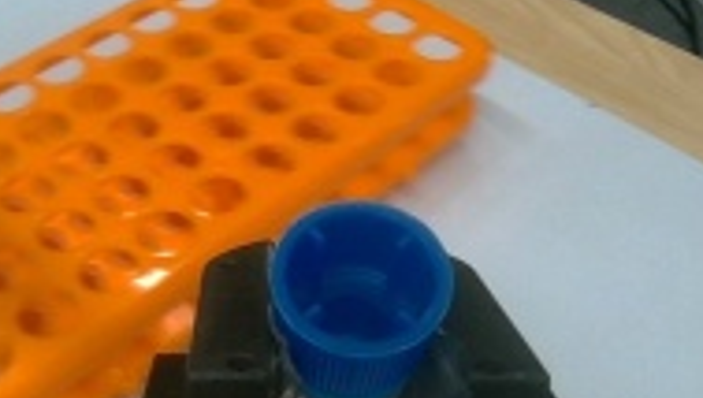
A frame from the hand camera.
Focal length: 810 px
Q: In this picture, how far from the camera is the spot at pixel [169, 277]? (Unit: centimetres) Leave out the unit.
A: 23.6
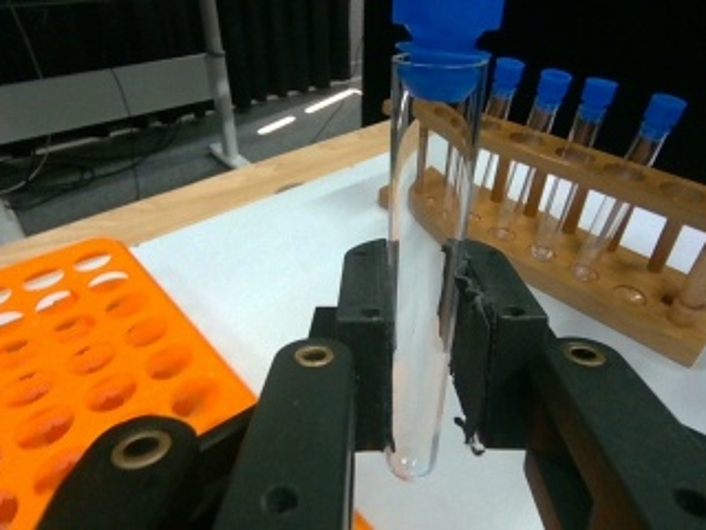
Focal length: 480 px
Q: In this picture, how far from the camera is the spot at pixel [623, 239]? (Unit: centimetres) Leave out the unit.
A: 35.4
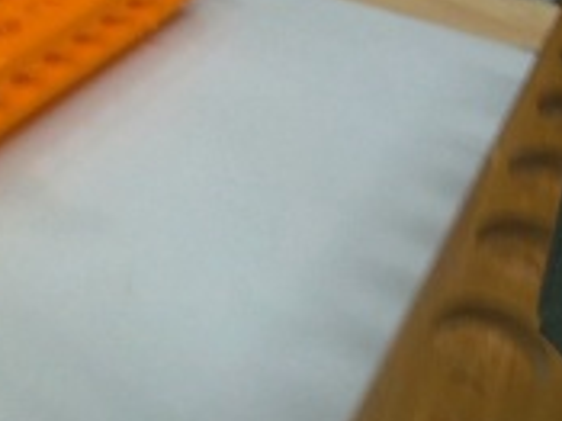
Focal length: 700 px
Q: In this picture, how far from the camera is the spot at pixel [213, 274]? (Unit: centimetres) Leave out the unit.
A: 26.9
